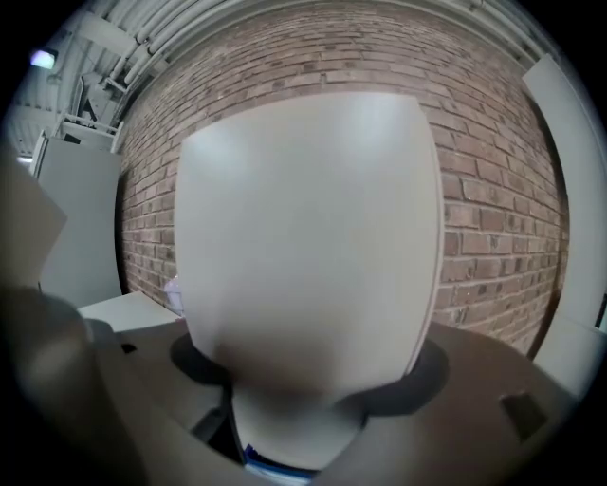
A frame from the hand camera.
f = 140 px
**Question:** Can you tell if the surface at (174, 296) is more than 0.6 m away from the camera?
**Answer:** nope

